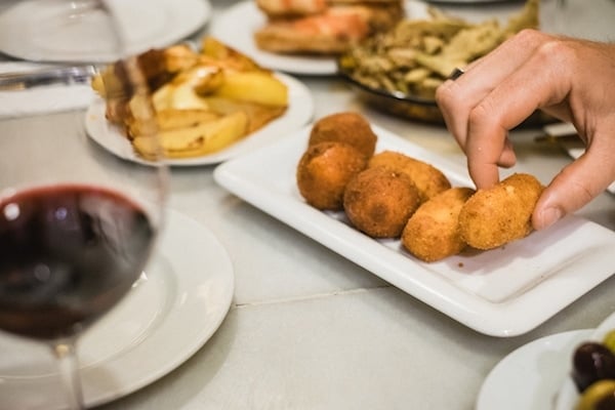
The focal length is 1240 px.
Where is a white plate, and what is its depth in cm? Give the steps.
Location: (235, 150)
Endpoints: (93, 139), (311, 117)
Apparent span = √((311 - 93)² + (139 - 117)²) = 219 px
True span ≈ 16.2 cm
Depth = focal length × true span / apparent span = 1240 × 16.2 / 219 = 91.7 cm
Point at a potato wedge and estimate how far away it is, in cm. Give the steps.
Location: (196, 137)
Endpoints: (136, 151), (247, 126)
Apparent span = √((247 - 136)² + (151 - 126)²) = 114 px
True span ≈ 8.2 cm
Depth = focal length × true span / apparent span = 1240 × 8.2 / 114 = 89.2 cm
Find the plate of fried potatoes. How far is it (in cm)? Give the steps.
Location: (200, 108)
Endpoints: (85, 118), (311, 95)
Apparent span = √((311 - 85)² + (118 - 95)²) = 227 px
True span ≈ 17.1 cm
Depth = focal length × true span / apparent span = 1240 × 17.1 / 227 = 93.4 cm
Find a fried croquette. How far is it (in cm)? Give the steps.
Location: (500, 212)
Endpoints: (464, 240), (539, 182)
Apparent span = √((539 - 464)² + (240 - 182)²) = 95 px
True span ≈ 5.6 cm
Depth = focal length × true span / apparent span = 1240 × 5.6 / 95 = 73.1 cm
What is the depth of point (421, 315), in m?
0.735
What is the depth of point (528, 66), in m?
0.753
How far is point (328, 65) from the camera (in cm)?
106.0
